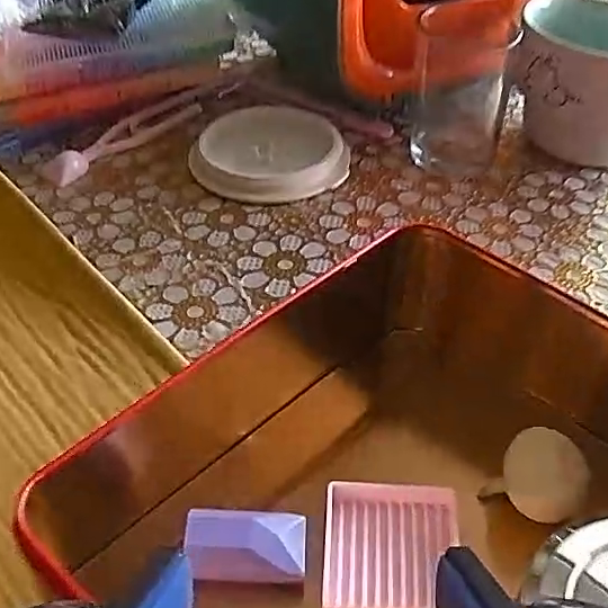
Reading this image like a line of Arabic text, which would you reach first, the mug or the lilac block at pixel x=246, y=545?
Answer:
the mug
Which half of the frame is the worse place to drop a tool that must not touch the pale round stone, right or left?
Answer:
right
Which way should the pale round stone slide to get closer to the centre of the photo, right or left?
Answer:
left
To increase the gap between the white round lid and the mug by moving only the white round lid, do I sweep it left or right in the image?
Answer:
left
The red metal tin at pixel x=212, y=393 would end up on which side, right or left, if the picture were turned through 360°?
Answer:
left
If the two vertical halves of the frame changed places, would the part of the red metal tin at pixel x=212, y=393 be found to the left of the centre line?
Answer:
no
